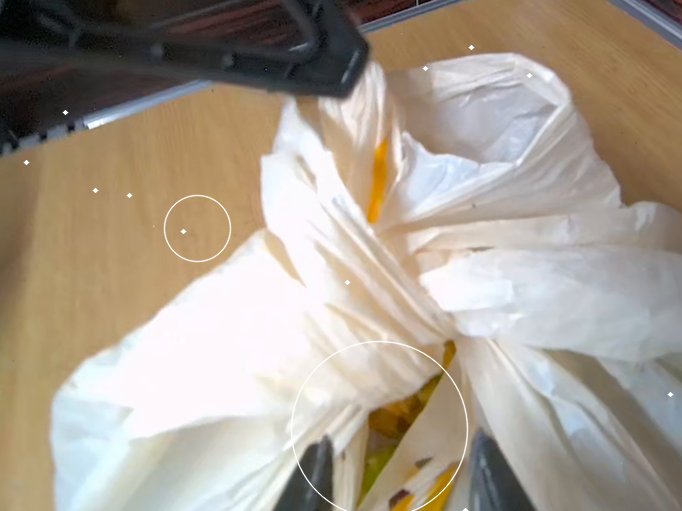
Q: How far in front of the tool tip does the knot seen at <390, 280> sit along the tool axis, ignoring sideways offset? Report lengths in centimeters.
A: 3.5 cm
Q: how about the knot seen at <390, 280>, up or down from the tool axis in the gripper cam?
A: up
